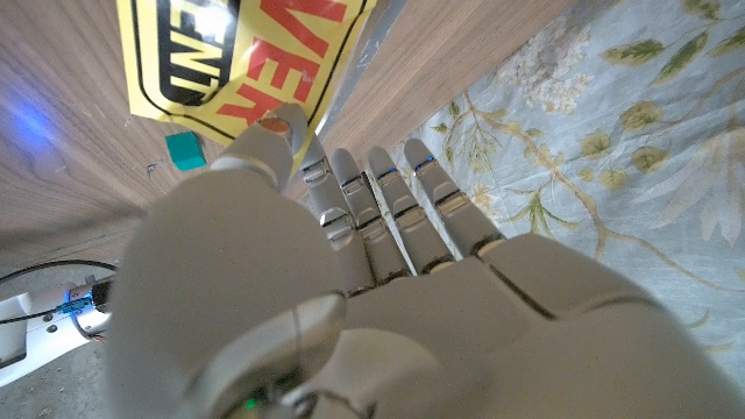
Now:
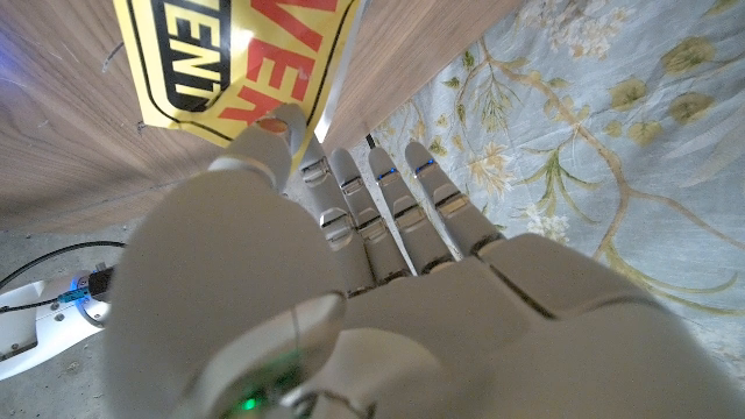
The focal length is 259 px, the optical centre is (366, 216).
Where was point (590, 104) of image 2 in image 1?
[564, 152]
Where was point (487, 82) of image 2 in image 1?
[471, 128]
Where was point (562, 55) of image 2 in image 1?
[537, 109]
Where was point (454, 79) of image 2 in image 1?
[442, 125]
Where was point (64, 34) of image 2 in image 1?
[98, 97]
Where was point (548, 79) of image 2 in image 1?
[526, 129]
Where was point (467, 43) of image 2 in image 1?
[453, 95]
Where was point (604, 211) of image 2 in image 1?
[585, 248]
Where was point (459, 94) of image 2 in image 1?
[447, 138]
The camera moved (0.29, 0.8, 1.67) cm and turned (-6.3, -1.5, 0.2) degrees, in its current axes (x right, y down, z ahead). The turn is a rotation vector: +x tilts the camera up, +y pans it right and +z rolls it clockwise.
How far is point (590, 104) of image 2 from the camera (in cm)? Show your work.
Same point in image 1: (564, 152)
Lens distortion: small, but non-square pixels can throw off triangulation
Depth by eye: about 32.3 cm
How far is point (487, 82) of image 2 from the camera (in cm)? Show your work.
Same point in image 1: (471, 128)
Lens distortion: small, but non-square pixels can throw off triangulation
Depth by eye: about 43.1 cm
